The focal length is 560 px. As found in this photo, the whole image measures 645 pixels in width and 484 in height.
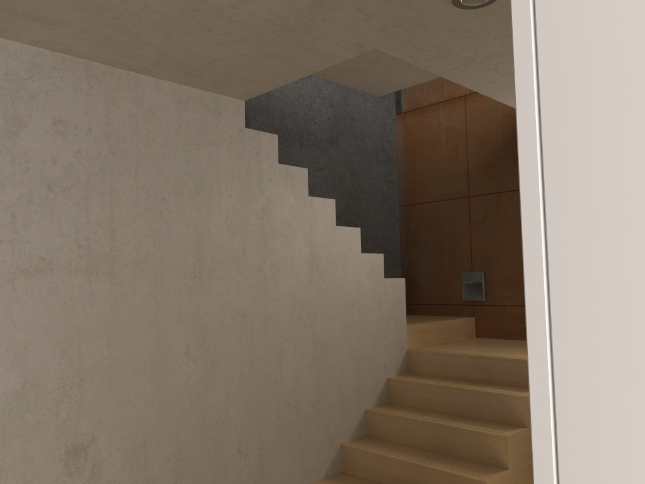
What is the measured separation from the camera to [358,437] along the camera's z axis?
380 cm

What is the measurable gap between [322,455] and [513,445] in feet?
3.83

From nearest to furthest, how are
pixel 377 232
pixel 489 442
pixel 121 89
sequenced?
1. pixel 121 89
2. pixel 489 442
3. pixel 377 232

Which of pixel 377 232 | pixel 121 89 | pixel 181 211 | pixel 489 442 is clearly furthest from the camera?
pixel 377 232

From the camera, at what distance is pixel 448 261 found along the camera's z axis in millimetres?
5164

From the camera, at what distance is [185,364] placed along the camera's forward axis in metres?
2.91

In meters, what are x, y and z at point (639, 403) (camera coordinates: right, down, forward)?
(0.24, 0.12, 0.42)

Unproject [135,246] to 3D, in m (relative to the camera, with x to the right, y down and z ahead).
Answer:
(-0.92, 0.02, 2.76)

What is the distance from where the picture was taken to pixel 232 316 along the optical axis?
3137 millimetres

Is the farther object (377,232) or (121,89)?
(377,232)

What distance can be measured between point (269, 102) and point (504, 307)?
8.56ft

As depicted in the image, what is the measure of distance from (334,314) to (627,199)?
10.9 ft

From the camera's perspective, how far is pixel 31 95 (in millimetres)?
2461

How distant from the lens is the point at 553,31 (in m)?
0.47

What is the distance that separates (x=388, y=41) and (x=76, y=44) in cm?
139

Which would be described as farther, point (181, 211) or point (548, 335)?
point (181, 211)

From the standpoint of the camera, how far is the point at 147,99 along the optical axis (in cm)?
286

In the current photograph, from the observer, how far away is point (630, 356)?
421 mm

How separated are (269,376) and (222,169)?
1235 mm

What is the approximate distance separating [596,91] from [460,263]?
476 cm

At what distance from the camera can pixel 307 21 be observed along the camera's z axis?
90.8 inches

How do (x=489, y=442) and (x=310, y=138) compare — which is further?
(x=310, y=138)

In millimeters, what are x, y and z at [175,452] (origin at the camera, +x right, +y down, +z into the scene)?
(-747, 1069, 2835)
